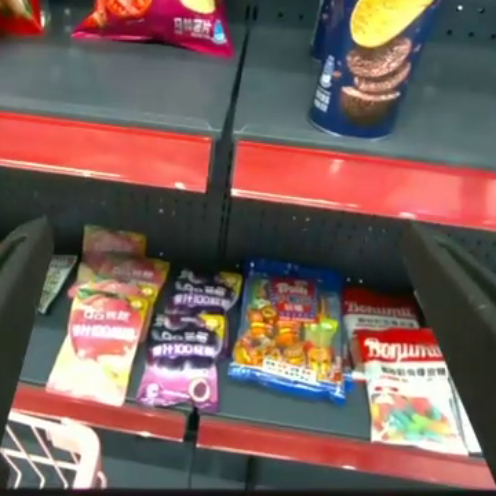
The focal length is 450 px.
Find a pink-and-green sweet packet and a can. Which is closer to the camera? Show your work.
Pink-and-green sweet packet: pixel (183, 22), depth ≈ 44.2 cm
Can: pixel (376, 42), depth ≈ 29.0 cm
Compare the depths: 29.0 < 44.2
Closer: can
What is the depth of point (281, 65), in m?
0.441
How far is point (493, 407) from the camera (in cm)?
9.3
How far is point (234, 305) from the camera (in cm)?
71.3
